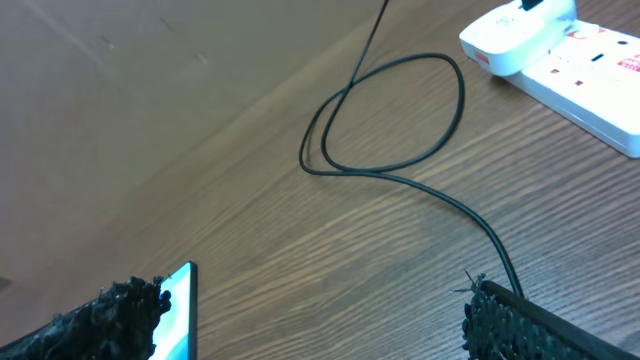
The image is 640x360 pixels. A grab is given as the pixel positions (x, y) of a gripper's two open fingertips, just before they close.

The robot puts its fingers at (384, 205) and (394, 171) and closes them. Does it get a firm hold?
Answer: Yes

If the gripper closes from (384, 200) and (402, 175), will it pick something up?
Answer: Yes

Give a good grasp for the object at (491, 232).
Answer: [[395, 202], [412, 176]]

